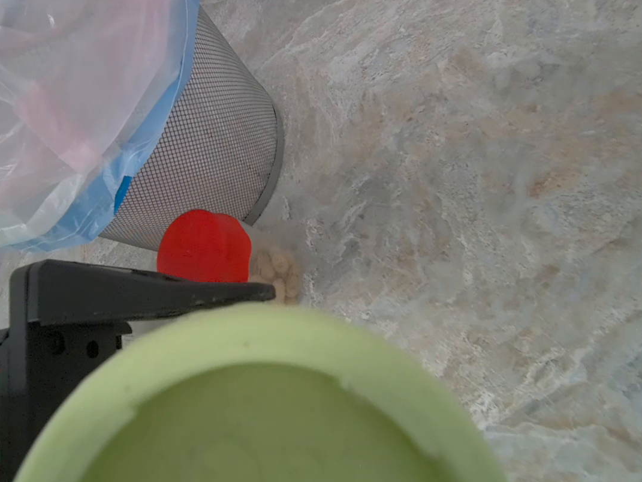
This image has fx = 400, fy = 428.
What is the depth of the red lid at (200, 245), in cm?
30.7
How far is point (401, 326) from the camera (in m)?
0.33
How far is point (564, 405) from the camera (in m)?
0.27
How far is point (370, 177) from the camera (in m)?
0.38
